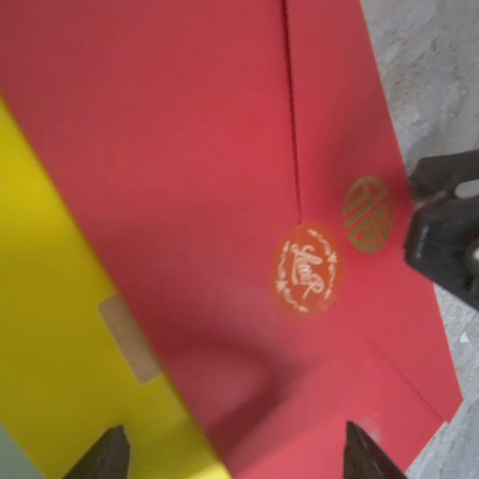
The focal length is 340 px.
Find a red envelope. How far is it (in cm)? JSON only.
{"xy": [177, 54], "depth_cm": 8.9}
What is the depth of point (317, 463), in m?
0.130
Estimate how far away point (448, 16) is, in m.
0.127
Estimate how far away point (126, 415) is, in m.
0.096
